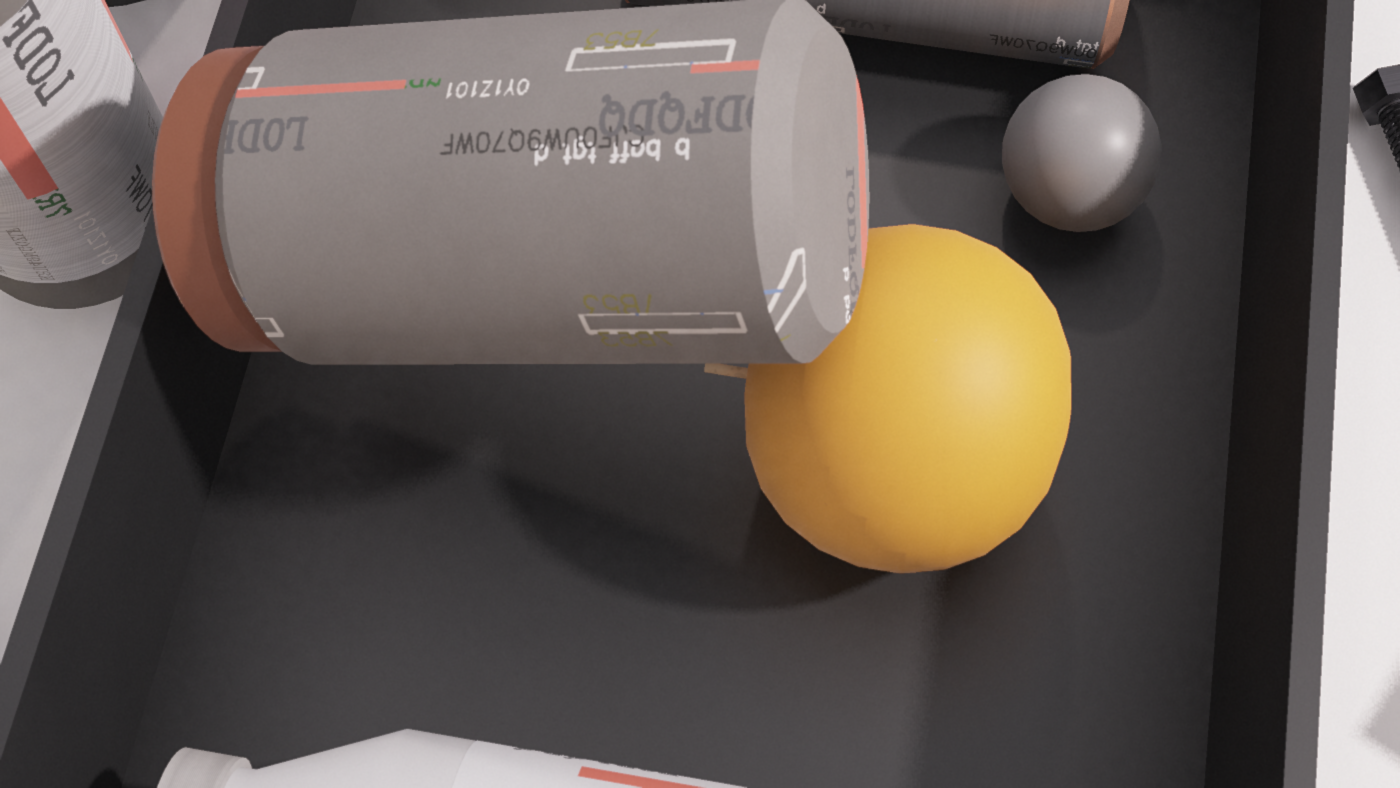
**Question:** Report the depth value at the spot at pixel [342, 47]. I need it in centimeters. Number only.
**Answer:** 39.1

**Question:** Does the jar at [523, 189] sit beyond the 16 centimetres mark from the camera? Answer yes or no.
**Answer:** yes

**Question:** depth from camera for the ball at [1081, 153]
I need it in centimeters. Number only.
**Answer:** 46.9

**Question:** Which one is farther, camera-wise: the spot at pixel [885, 264] or the spot at pixel [728, 159]?
**Answer:** spot at pixel [885, 264]

**Question:** Does the spot at pixel [190, 401] sit beyond the 27 centimetres mark from the camera? Answer yes or no.
**Answer:** yes

**Question:** what is distance between the jar at [523, 189] and the ball at [1081, 153]
I need it in centimeters. Number only.
**Answer:** 16.6

